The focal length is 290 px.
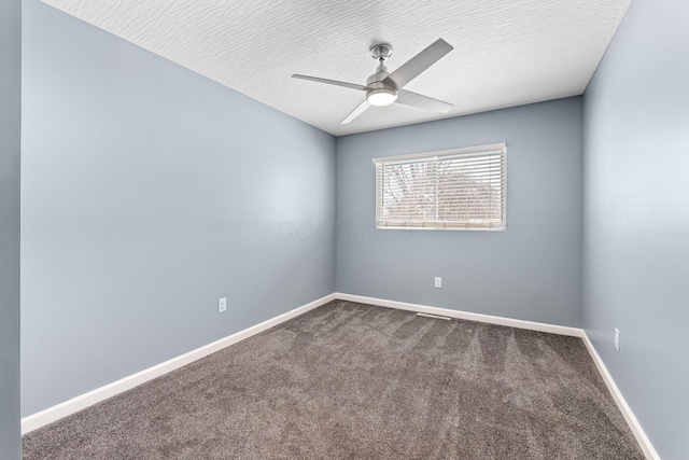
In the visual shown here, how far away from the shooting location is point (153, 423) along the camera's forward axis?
1647 mm

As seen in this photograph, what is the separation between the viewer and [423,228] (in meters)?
3.65

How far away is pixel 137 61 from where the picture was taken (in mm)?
2031

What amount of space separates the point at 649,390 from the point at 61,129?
11.1 feet

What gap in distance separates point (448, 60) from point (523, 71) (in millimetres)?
693

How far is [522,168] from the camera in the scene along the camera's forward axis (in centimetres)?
311

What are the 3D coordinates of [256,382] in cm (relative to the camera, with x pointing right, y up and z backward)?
(-62, -108, -207)

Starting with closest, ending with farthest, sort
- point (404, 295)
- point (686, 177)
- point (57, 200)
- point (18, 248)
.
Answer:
point (18, 248) < point (686, 177) < point (57, 200) < point (404, 295)

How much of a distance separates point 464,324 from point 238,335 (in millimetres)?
2351

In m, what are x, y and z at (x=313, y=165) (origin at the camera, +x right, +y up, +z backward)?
(-0.40, 0.84, -3.81)

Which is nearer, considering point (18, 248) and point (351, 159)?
point (18, 248)

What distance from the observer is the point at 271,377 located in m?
2.14

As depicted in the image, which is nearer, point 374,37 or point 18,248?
point 18,248

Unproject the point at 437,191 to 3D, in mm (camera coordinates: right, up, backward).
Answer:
(1137, 473, -3590)

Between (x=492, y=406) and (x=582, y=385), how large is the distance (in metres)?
0.77

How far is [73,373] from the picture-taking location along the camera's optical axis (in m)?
1.76

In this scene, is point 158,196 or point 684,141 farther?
point 158,196

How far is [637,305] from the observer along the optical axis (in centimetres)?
158

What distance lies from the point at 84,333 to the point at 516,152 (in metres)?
3.95

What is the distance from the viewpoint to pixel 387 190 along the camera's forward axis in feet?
12.9

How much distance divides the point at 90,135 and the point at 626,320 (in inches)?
134

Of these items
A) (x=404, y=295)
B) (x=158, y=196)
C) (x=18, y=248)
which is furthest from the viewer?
(x=404, y=295)

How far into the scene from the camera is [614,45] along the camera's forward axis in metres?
1.93
